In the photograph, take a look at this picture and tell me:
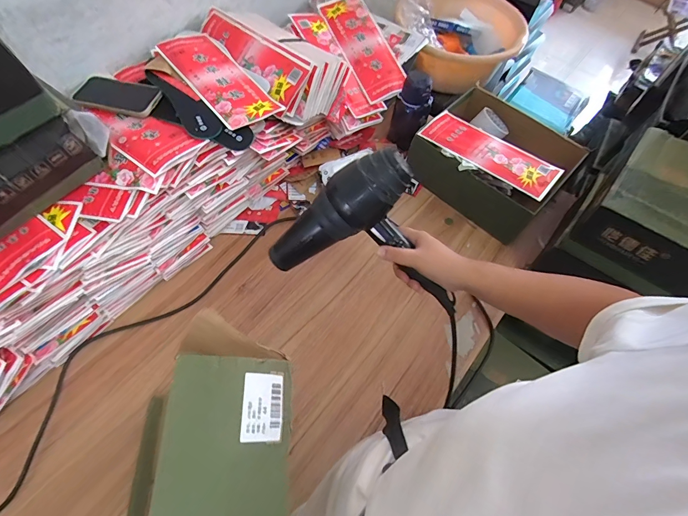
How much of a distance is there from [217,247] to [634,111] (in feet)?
4.044

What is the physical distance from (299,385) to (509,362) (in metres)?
0.609

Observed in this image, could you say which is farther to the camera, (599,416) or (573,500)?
(599,416)

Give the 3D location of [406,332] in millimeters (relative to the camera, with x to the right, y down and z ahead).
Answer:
(129, 154, 733)

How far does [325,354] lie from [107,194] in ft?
1.583

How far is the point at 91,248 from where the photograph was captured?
579 millimetres

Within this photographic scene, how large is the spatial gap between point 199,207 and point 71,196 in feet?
0.681

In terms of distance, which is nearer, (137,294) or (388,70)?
(137,294)

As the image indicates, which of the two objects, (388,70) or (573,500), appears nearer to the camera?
(573,500)

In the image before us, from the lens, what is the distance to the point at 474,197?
0.810 m

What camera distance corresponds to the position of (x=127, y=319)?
71.6cm

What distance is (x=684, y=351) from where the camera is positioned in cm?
23.3

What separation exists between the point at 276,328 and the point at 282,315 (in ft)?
0.101

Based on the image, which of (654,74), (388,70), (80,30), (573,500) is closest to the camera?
(573,500)

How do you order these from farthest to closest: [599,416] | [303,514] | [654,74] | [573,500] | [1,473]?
[654,74], [1,473], [303,514], [599,416], [573,500]

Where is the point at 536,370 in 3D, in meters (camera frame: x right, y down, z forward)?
(0.518, 0.303, 0.954)

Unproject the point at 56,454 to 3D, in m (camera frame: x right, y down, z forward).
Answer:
(-0.488, 0.334, 0.601)

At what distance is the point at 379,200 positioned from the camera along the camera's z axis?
46.1 cm

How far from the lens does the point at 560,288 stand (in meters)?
0.434

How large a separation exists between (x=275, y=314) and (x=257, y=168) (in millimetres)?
328

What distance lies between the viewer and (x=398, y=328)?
28.93 inches

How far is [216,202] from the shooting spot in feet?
2.456

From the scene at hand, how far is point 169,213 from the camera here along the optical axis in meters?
0.670
